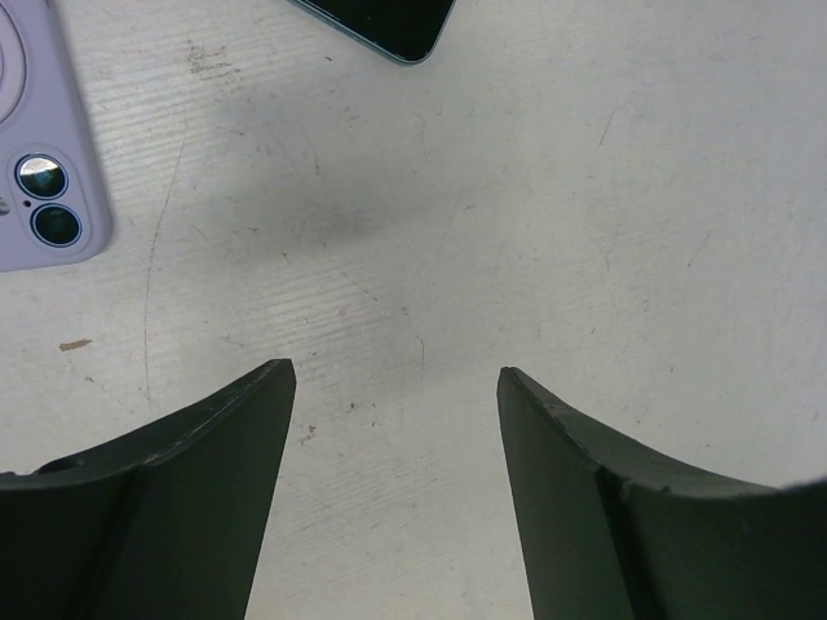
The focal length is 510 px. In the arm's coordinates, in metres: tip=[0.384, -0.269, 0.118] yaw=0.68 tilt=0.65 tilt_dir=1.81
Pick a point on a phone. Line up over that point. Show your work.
Phone: at (56, 220)
Going straight down, the gripper lands at: (336, 290)
Error right in the image ≈ -0.107 m
Error up in the image ≈ 0.038 m
Image right, in the arm's axes = (cos(yaw), sin(yaw)) = (cos(0.68), sin(0.68)) = (0.778, 0.629)
Image up, in the arm's axes = (-sin(yaw), cos(yaw)) = (-0.629, 0.778)
Move = error right × image right + error up × image up = -0.107 × (0.778, 0.629) + 0.038 × (-0.629, 0.778) = (-0.107, -0.038) m
New position = tip + move = (0.384, -0.269) + (-0.107, -0.038) = (0.277, -0.307) m
Length of the move = √((-0.107)² + (-0.038)²) = 0.114 m
Lined up before the move (within 0.02 m)? 0.114 ≥ 0.02, so no
